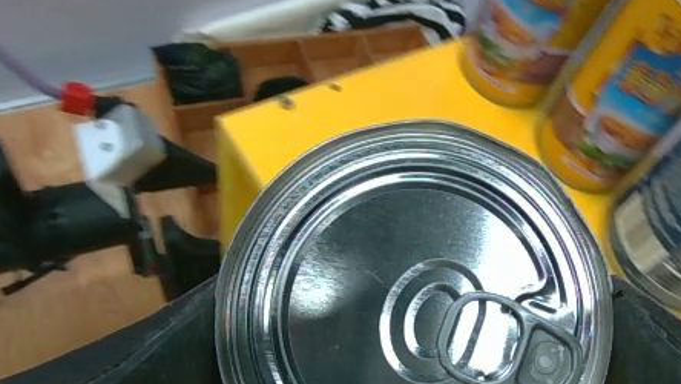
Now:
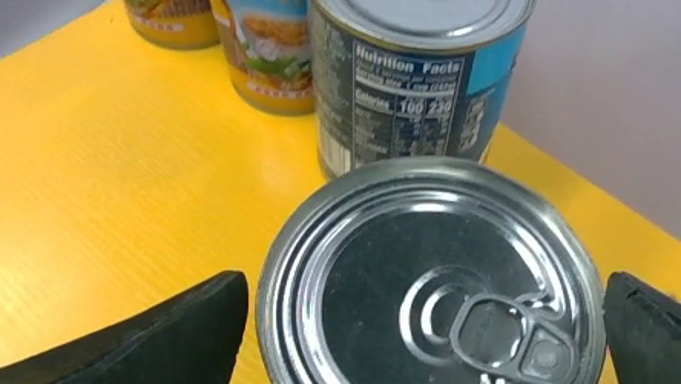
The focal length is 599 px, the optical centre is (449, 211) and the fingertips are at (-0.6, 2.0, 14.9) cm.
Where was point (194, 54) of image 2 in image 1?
[505, 110]
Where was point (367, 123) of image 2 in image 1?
out of view
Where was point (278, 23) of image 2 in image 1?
[633, 130]
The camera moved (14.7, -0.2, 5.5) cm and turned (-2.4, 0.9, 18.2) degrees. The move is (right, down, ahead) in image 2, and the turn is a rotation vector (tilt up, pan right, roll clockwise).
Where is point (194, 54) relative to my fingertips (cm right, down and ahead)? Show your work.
In image 1: (505, 110)
Lens distortion: small
With the camera's turn undone = (505, 110) rotated by (2.4, -0.9, -18.2) degrees = (458, 73)
Parallax in x = 458 - 194 = 264 px
Pixels from centre = 458 - 449 = 9 px
Depth = (focal length * move right - pixels from centre * move ahead) / parallax = (599 * 14.7 - 9 * 5.5) / 264 = (8805.3 - 49.5) / 264 = 8755.8 / 264 = 33.2 cm
Right of the camera ~ -14.3 cm
Down from the camera ~ -8.8 cm
From the fingertips = (right, down, depth) - fingertips = (-14.3, -8.8, 33.2) - (-0.6, 2.0, 14.9) = (-13.7, -10.8, 18.3) cm
Between the fingers? no
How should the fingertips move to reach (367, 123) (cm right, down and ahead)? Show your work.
In image 1: out of view, so can't triangulate
Estimated depth ~ 22.9 cm
Right of the camera = (x - centre x) * depth / focal length = (367 - 449) * 22.9 / 599 = -3.1 cm
Down from the camera = (y - centre y) * depth / focal length = (123 - 211) * 22.9 / 599 = -3.4 cm
From the fingertips = (right, down, depth) - fingertips = (-3.1, -3.4, 22.9) - (-0.6, 2.0, 14.9) = (-2.5, -5.4, 8.0) cm
Between the fingers? no
